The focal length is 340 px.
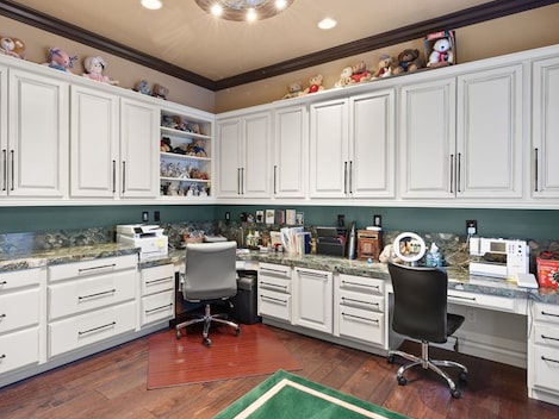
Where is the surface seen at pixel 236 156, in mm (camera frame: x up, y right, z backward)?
(676, -561, -4238)

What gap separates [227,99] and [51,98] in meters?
2.42

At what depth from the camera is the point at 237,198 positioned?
425 centimetres

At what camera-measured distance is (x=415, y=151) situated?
3151 millimetres

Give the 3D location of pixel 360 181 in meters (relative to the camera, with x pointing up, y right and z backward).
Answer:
(0.28, 0.78, -3.42)

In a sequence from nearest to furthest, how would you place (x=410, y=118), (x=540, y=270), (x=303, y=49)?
(x=540, y=270) → (x=410, y=118) → (x=303, y=49)

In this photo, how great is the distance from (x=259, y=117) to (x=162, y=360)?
9.21 feet

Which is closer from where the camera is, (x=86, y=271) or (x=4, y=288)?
(x=4, y=288)

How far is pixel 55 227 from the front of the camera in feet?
9.99

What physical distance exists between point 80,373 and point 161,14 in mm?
3139

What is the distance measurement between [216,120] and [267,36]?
4.45 ft

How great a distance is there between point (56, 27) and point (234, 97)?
2.25 meters

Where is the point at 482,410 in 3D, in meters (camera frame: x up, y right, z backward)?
(-1.33, 1.33, -2.41)

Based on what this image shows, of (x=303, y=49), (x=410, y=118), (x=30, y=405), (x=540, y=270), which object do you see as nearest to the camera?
(x=30, y=405)

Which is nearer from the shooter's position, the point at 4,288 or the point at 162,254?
the point at 4,288

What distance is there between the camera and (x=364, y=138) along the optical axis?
3.39m

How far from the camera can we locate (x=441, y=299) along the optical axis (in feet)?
8.31

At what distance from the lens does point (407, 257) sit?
3125 millimetres

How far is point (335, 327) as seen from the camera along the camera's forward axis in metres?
3.27

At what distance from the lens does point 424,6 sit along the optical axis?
9.81ft

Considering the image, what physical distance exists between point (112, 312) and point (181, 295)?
2.80ft

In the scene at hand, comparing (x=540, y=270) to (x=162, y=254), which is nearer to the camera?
(x=540, y=270)

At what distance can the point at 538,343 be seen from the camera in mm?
2472
